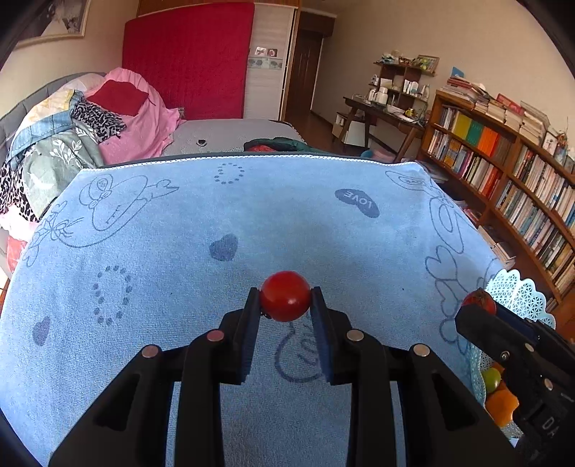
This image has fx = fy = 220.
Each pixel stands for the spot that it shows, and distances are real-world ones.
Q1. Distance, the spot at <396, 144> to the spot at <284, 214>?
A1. 236.4 cm

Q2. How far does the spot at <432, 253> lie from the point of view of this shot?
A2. 26.6 cm

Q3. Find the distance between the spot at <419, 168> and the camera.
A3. 48.7 cm

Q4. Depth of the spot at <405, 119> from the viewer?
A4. 142.7 cm

